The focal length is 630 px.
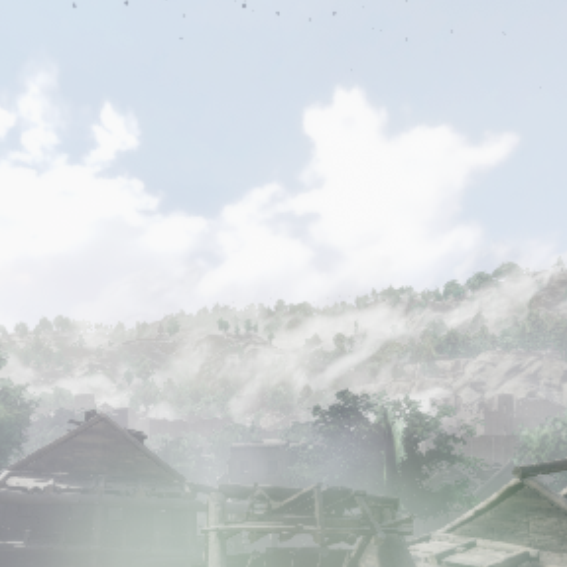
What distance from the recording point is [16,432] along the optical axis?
41288 millimetres

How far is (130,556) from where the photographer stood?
2871 centimetres

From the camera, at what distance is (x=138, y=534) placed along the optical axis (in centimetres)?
2919

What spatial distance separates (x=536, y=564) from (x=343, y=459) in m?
15.6

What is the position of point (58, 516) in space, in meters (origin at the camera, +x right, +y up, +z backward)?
(-10.95, -11.43, -28.47)

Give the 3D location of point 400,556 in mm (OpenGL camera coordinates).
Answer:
(2925, -6891, -14816)

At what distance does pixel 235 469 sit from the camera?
130 feet

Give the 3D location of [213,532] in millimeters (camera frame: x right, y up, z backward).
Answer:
(-1782, -6393, -14986)

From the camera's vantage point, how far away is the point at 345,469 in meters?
34.8

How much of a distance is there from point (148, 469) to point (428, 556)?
49.3 feet

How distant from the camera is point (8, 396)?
136 feet

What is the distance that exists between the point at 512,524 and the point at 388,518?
748cm

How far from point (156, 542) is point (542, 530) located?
653 inches

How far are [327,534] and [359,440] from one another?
2074 centimetres

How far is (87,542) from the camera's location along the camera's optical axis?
27.3 meters

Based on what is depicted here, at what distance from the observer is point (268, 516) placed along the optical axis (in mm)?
16094

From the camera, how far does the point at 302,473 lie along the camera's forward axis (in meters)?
34.6
